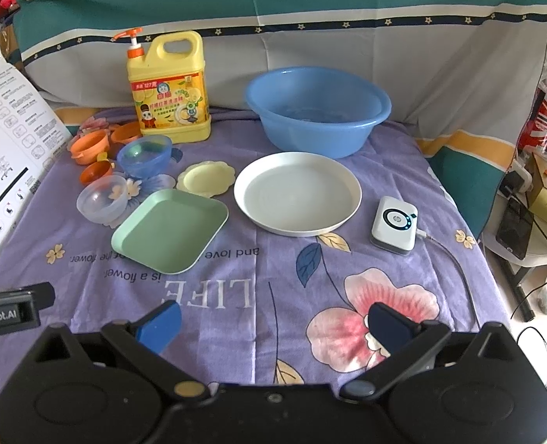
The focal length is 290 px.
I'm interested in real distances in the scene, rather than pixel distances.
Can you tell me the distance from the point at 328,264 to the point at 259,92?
0.376 m

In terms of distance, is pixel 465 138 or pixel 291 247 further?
pixel 465 138

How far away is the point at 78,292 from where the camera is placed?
1.028ft

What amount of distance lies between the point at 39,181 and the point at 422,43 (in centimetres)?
92.5

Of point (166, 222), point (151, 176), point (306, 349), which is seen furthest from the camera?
point (151, 176)

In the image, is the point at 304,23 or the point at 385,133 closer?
the point at 304,23

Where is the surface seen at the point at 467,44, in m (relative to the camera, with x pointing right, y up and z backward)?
(0.417, 0.392, -0.432)

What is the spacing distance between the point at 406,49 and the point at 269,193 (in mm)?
446

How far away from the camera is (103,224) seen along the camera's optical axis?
40.3 cm

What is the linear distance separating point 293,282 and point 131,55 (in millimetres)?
493

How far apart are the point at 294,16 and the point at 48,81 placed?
2.179 ft

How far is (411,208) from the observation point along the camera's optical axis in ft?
1.309

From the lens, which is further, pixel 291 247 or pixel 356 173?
pixel 356 173

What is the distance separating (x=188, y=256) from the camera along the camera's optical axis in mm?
356

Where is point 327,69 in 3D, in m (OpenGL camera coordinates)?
(0.118, 0.337, -0.569)

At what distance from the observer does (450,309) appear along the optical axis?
29.7 cm

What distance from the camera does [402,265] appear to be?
342mm

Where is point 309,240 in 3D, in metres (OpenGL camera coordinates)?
(0.047, -0.023, -0.375)

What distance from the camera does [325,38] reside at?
52.1cm

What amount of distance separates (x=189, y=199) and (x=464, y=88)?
2.057 feet

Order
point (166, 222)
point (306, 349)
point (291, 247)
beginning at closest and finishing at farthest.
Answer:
point (306, 349) → point (291, 247) → point (166, 222)

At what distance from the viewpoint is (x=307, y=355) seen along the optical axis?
0.883ft

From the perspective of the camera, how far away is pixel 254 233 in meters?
0.386
